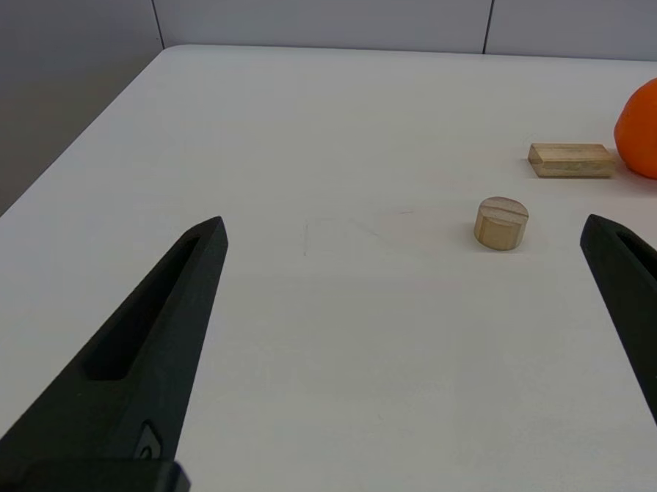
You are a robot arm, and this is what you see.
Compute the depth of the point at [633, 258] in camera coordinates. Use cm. 9.5cm
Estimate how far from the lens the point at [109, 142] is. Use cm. 41.5cm
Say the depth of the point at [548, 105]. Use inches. 18.2in
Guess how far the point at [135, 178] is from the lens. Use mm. 371mm
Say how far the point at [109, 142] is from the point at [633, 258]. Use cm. 41.4cm
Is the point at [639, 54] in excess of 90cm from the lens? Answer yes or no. no
